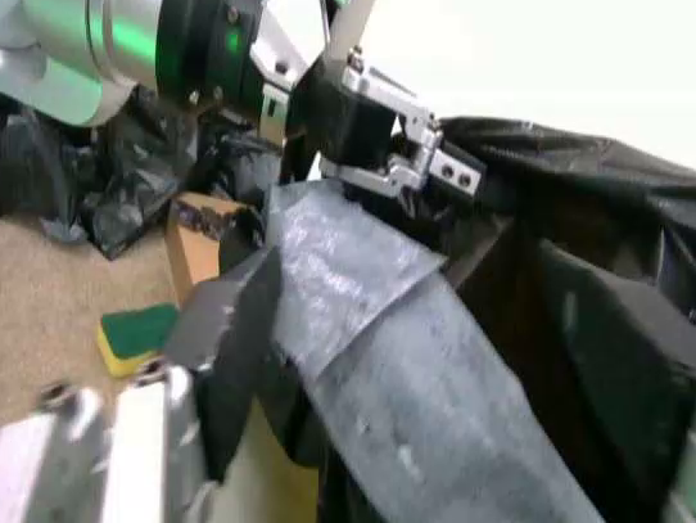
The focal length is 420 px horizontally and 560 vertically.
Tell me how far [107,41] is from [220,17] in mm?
51

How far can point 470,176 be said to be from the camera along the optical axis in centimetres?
21.7

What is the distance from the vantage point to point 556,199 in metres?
0.202

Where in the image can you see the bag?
(396, 365)

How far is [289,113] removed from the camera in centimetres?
20.0

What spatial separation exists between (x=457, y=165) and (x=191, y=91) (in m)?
0.135

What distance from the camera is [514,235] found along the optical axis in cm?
21.9

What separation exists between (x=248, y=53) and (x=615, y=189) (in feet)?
0.561

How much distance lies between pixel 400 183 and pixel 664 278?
11.9 cm

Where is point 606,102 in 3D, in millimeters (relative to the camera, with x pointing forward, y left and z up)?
(446, -285, 132)

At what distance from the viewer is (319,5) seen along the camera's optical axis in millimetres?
190

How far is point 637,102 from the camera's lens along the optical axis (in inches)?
16.60

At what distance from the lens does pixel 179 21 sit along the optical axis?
7.26 inches

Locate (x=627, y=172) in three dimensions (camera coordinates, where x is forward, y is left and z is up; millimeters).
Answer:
(177, -122, 29)

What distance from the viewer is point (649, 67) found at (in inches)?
16.35

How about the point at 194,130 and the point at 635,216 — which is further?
the point at 194,130

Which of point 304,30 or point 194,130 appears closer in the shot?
point 304,30
